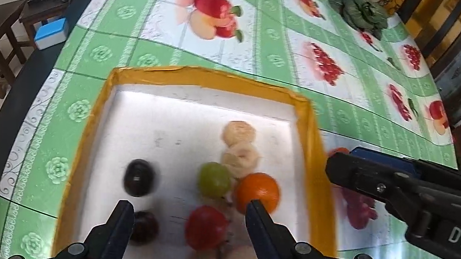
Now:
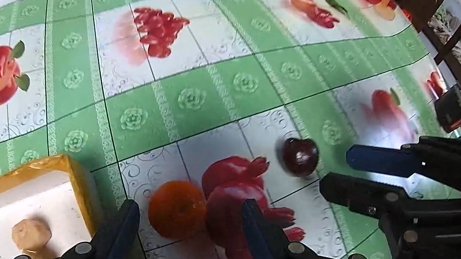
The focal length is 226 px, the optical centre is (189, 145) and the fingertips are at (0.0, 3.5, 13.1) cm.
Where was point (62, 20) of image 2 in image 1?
[266, 15]
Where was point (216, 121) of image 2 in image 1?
[353, 135]
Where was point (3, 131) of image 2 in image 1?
[215, 55]
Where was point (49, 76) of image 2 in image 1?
[258, 46]
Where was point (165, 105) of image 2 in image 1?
[331, 111]
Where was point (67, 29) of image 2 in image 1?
[270, 24]
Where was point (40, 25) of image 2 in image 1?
[252, 6]
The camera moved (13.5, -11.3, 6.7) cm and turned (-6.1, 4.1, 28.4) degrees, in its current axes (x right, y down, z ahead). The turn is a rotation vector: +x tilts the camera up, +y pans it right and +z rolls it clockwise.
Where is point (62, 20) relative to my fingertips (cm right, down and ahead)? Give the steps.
In image 1: (266, 15)
Lens distortion: too large to triangulate
Depth: about 20.9 cm
Right of the camera: about -15.3 cm
Down from the camera: about -15.0 cm
Offset = (right, down, depth) - fingertips = (-15.3, -15.0, 20.9) - (0.0, 3.5, 13.1) = (-15.3, -18.5, 7.8) cm
Between the fingers? no
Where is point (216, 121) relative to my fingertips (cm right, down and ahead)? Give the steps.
In image 1: (353, 135)
Lens distortion: too large to triangulate
Depth: about 17.2 cm
Right of the camera = (x - centre x) * depth / focal length = (216 - 189) * 17.2 / 226 = 2.1 cm
Down from the camera = (y - centre y) * depth / focal length = (121 - 145) * 17.2 / 226 = -1.8 cm
Offset = (right, down, depth) - fingertips = (2.1, -1.8, 17.2) - (0.0, 3.5, 13.1) = (2.1, -5.3, 4.1) cm
Between the fingers? no
